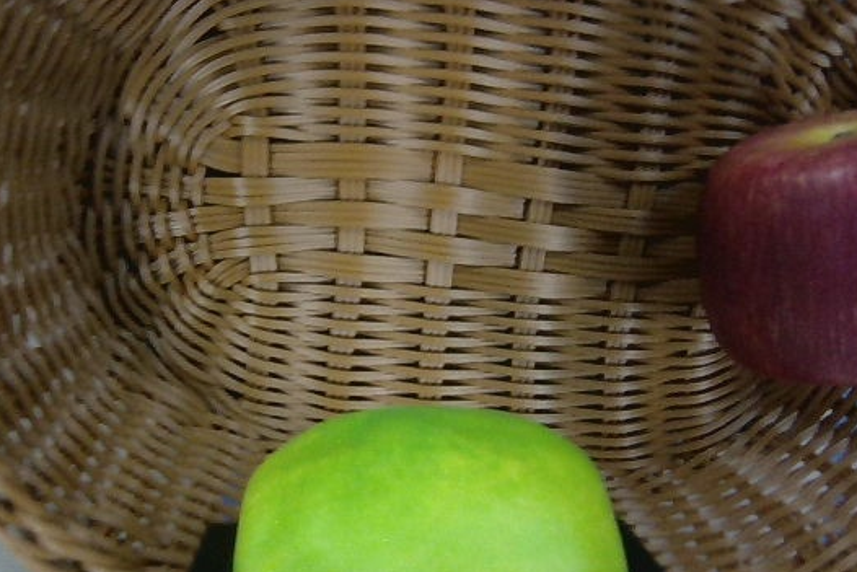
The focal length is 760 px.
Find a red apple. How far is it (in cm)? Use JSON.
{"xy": [786, 237], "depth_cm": 20.6}
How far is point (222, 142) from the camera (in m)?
0.241
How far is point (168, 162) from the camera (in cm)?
24.2
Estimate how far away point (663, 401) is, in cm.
27.2
